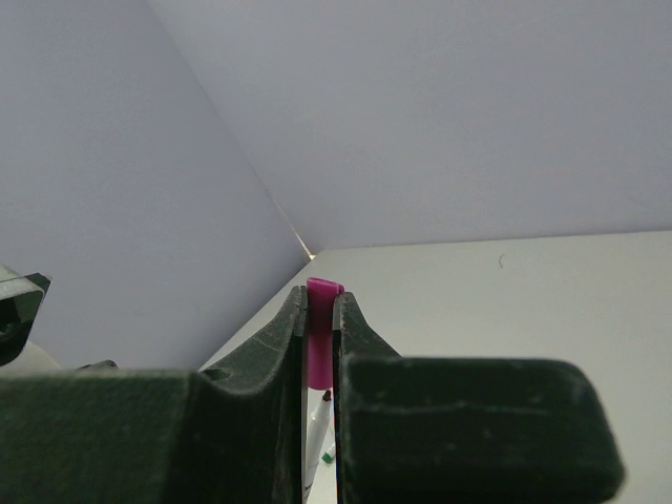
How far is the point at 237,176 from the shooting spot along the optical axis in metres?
0.93

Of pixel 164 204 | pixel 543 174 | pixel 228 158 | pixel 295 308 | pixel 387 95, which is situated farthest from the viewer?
pixel 228 158

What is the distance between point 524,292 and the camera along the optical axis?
0.54 meters

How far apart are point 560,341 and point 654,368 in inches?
3.51

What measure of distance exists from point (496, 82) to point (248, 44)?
1.457 feet

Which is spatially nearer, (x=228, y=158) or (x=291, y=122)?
(x=291, y=122)

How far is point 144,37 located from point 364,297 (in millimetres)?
659

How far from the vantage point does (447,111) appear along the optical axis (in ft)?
1.93

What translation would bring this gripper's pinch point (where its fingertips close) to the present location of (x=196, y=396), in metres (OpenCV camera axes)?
(-0.012, -0.002, -0.108)

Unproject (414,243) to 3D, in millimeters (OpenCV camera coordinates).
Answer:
(135, -11, 798)

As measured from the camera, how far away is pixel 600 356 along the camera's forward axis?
41.0 cm

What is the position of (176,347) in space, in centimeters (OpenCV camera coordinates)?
(-33.4, 19.6, 82.1)

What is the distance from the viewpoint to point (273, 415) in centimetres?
7.0

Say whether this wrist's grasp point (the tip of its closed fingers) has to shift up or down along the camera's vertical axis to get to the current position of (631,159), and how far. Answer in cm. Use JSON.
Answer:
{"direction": "up", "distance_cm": 12.4}

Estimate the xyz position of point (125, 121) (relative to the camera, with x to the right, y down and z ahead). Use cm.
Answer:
(-41.2, -24.1, 77.1)

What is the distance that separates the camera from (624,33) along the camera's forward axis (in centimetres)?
41.8

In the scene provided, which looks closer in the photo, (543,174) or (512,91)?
(512,91)

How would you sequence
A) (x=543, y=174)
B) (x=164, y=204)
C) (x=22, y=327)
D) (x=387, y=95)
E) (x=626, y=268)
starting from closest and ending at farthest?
1. (x=22, y=327)
2. (x=626, y=268)
3. (x=543, y=174)
4. (x=387, y=95)
5. (x=164, y=204)

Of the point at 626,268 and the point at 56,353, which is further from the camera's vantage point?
the point at 56,353

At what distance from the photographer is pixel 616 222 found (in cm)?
54.3

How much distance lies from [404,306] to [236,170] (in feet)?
1.68

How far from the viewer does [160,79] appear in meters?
0.81

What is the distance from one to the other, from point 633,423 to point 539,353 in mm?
115

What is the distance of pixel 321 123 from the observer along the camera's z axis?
744 millimetres

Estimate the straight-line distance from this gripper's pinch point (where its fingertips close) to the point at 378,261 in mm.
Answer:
665

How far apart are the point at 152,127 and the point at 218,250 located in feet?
0.91

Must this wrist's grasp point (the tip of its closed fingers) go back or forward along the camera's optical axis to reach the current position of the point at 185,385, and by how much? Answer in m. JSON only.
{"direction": "back", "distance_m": 0.110}
